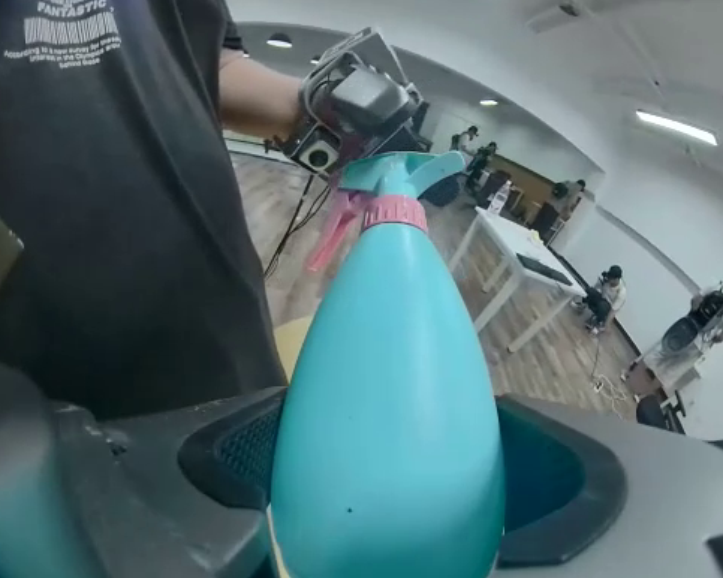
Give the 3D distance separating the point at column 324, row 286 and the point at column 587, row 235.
Roughly 610 centimetres.
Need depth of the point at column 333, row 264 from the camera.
Approximately 212 centimetres.
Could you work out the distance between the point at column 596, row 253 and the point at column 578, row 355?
Roughly 344 centimetres.
